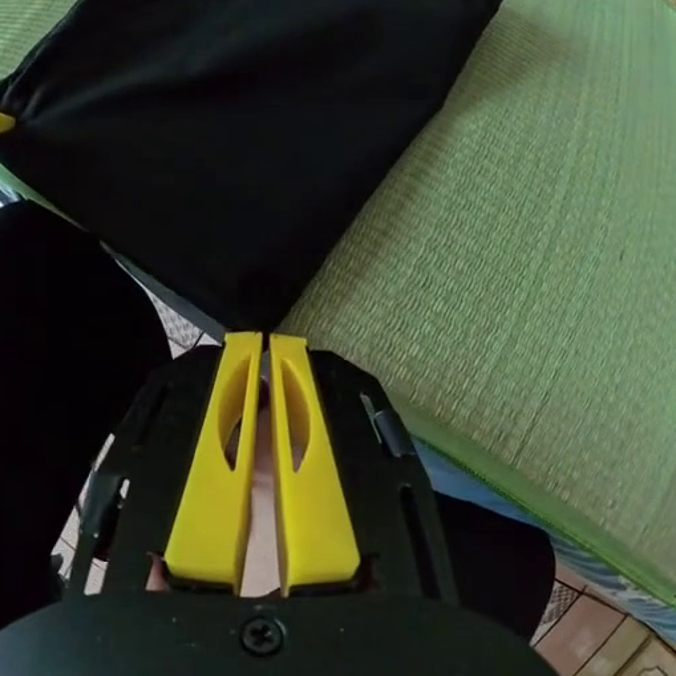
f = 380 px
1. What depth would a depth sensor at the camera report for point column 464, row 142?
Point column 464, row 142 sits about 36.2 centimeters away.
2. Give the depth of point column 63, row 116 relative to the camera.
Close to 28.2 centimeters.
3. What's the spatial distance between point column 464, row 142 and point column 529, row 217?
The distance is about 10.1 centimeters.
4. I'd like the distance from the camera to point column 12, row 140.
27.3 centimeters.
